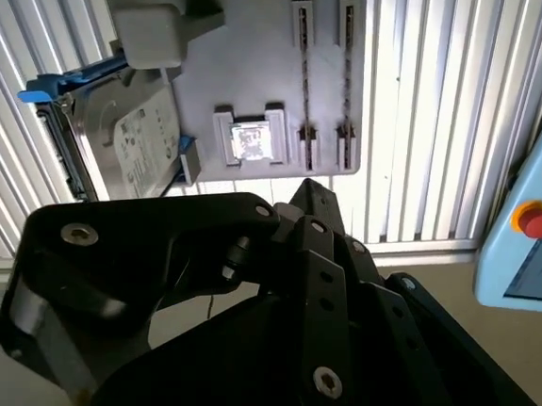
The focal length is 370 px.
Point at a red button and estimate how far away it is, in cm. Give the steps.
Pixel: (537, 223)
Edge pixels: (536, 208), (536, 238)
Size in pixels = 238 - 208 = 30 px
Actual size ≈ 2.9 cm
Depth = focal length × actual size / size in pixels = 370 × 2.9 / 30 = 35.8 cm
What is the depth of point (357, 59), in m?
0.32
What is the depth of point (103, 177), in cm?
22.3
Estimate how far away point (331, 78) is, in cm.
32.6
